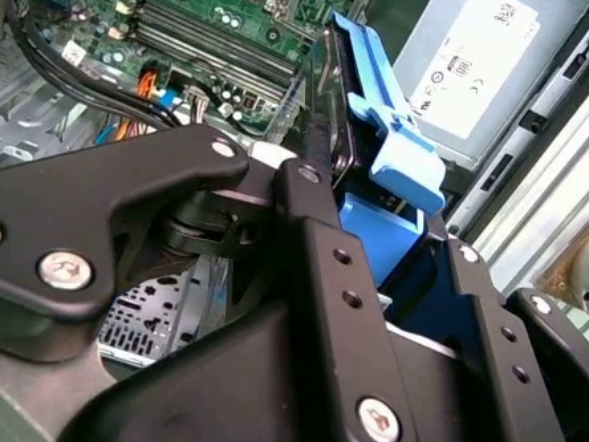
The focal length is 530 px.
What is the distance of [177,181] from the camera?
0.09 metres

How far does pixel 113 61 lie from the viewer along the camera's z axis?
42.3 cm

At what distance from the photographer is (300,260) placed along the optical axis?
8.9cm

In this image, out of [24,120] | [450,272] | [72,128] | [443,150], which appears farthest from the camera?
[72,128]

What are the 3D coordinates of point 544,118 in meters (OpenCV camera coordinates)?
(0.143, -0.058, 0.293)

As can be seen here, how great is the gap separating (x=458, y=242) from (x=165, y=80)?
1.157ft

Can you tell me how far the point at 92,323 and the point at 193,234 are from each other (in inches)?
1.64

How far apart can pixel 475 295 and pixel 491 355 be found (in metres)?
0.02

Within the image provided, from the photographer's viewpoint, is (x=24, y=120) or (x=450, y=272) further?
(x=24, y=120)

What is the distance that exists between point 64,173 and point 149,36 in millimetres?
363

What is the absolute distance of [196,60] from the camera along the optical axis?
419mm

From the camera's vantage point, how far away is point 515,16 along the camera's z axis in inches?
10.60

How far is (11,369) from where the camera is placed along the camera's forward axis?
0.213ft

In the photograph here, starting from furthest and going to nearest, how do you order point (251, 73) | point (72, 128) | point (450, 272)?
1. point (251, 73)
2. point (72, 128)
3. point (450, 272)

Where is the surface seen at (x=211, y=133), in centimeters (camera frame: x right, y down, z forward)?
(-1.7, -1.9, 11.1)

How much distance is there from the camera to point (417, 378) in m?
0.09

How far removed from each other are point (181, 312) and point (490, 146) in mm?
292

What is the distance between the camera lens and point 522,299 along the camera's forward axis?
0.382 feet

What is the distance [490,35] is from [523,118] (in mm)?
51

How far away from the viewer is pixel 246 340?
0.248 feet

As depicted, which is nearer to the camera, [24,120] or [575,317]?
[24,120]

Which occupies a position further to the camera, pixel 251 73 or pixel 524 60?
pixel 251 73

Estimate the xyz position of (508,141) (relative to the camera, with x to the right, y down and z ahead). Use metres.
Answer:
(0.124, -0.046, 0.299)
